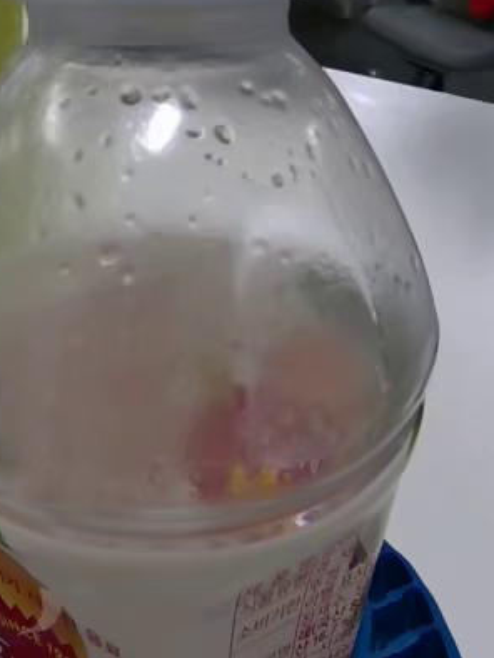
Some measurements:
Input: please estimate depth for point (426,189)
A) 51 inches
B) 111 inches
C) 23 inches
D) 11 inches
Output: C
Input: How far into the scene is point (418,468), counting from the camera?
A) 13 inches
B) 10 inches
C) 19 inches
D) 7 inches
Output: A
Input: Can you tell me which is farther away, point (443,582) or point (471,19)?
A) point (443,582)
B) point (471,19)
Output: B
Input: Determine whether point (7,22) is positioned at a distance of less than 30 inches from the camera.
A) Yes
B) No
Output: A
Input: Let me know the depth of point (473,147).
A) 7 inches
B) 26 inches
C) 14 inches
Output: B
